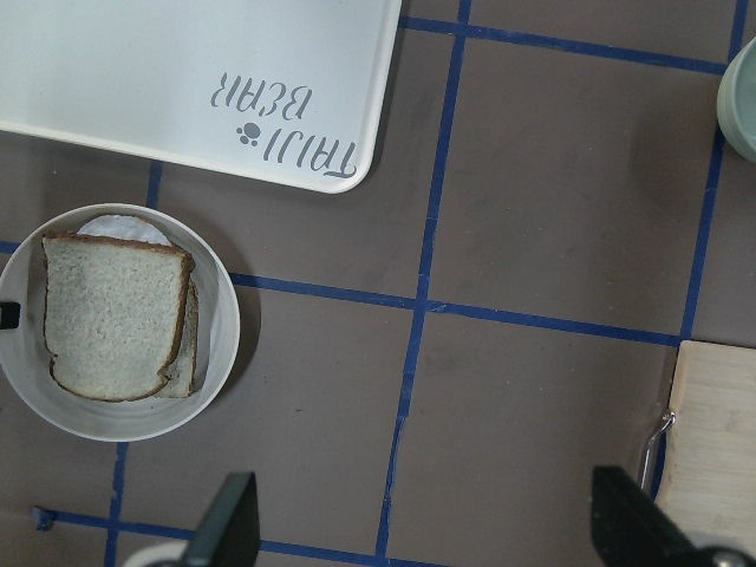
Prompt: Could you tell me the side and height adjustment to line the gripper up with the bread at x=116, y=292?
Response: 23.1 cm left, 2.4 cm up

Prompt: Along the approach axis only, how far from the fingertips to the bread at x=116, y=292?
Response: 29.5 cm

